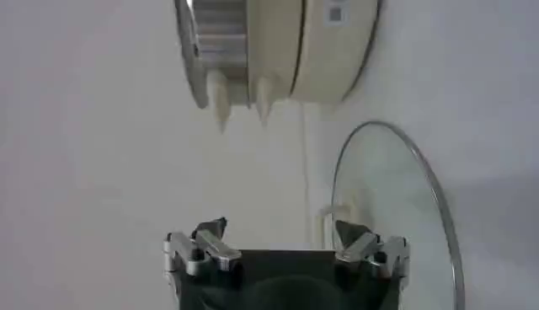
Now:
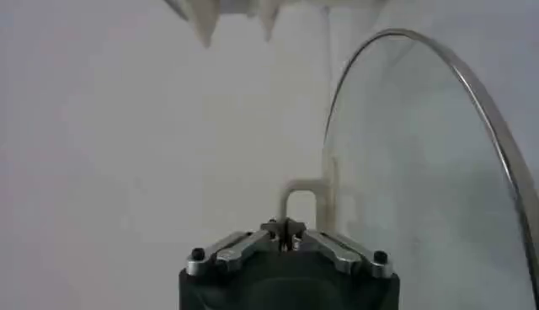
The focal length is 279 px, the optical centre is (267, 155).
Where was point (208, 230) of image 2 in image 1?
hidden
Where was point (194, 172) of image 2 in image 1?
[180, 218]
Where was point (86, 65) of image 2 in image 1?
[87, 124]
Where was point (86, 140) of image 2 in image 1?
[81, 190]
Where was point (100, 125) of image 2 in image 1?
[96, 176]
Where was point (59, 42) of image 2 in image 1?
[64, 105]
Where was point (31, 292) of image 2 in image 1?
out of view
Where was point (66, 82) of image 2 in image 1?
[67, 139]
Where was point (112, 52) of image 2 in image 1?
[112, 115]
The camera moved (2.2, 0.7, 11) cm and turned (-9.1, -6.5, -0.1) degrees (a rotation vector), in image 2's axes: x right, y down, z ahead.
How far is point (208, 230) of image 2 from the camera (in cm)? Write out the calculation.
Same point in image 1: hidden, so can't triangulate
Depth ≈ 56.9 cm
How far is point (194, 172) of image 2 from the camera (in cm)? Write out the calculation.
Same point in image 1: (180, 218)
Lens distortion: small
Corrected for the turn = (180, 218) rotated by (9.1, 6.5, 0.1) degrees = (215, 171)
Parallax in x = 215 − 194 = 21 px
Pixels from centre = 215 − 267 = -52 px
Depth = (focal length × move right − pixels from centre × move ahead) / parallax = (279 × 2.2 − (-52) × 11) / 21 = (613.8 − (-572)) / 21 = 1185.8 / 21 = 56.5 cm
